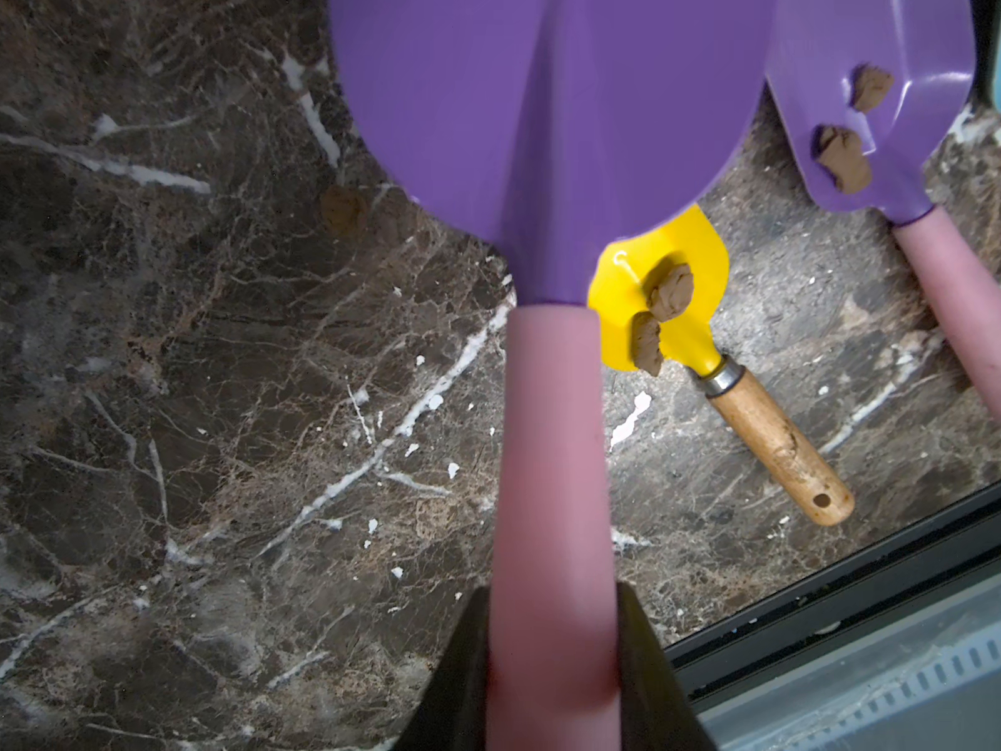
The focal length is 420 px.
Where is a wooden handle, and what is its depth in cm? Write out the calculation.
Position in the image: (747, 408)
Opposite edges: (731, 388), (842, 520)
Size in pixels = sqrt((842 - 731)^2 + (520 - 388)^2) = 172 px
True size ≈ 7.7 cm
Distance from the camera = focal length * true size / size in pixels = 420 * 7.7 / 172 = 18.8 cm
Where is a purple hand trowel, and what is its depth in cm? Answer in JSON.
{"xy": [555, 121], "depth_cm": 7.3}
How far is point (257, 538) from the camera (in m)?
0.23
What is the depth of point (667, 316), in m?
0.18
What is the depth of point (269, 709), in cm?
26.3
